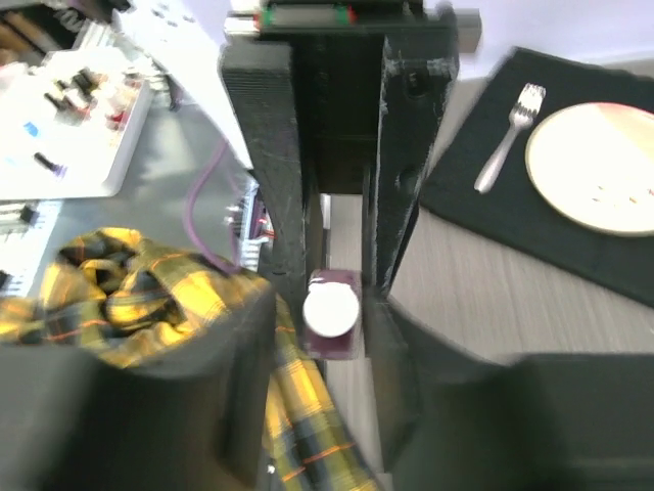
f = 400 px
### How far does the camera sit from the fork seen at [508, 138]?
0.58 metres

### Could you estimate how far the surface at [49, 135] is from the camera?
0.71 metres

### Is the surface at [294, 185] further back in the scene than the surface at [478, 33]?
yes

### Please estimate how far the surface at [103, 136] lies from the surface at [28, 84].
0.25 metres

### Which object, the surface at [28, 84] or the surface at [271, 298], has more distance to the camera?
the surface at [28, 84]

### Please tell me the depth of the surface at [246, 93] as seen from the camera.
0.12 metres

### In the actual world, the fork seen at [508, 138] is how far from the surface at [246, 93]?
0.55 metres

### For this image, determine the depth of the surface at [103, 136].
0.68 metres

